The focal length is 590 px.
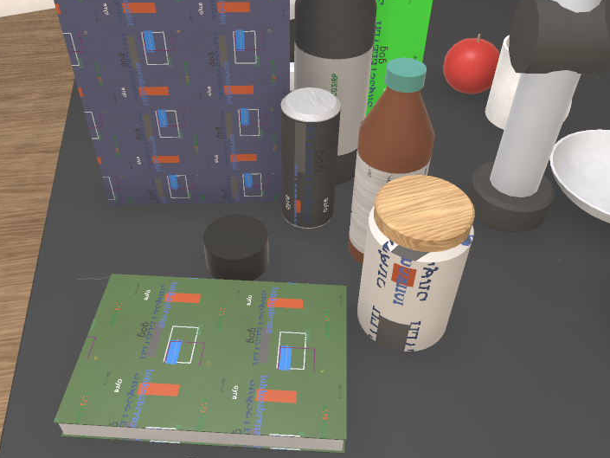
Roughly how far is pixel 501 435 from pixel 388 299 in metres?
0.129

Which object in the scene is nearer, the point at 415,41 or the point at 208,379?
the point at 208,379

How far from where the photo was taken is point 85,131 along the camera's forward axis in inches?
27.82

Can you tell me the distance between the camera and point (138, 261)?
55.4 centimetres

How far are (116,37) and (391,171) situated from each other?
253 mm

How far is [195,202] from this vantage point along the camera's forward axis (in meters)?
0.613

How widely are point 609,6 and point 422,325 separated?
25.7cm

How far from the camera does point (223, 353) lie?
456mm

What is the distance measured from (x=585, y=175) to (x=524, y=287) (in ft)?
0.644

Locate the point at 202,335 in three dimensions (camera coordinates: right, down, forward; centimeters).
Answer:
(-8.1, 8.5, 46.8)

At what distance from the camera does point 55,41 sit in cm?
237.9

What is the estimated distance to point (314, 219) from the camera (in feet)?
1.894

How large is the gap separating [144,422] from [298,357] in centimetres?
12.1

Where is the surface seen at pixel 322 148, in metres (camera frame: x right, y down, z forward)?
(0.015, -0.072, 0.520)

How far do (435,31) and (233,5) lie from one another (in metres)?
0.538

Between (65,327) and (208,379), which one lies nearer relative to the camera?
(208,379)

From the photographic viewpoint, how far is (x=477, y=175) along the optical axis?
602mm

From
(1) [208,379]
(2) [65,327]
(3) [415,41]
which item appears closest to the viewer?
(1) [208,379]

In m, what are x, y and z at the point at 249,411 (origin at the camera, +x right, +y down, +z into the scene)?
(-0.040, 0.131, 0.421)

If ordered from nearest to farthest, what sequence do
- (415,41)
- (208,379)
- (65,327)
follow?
(208,379) < (65,327) < (415,41)

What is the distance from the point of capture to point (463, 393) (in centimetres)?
45.9

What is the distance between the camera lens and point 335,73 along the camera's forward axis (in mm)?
546
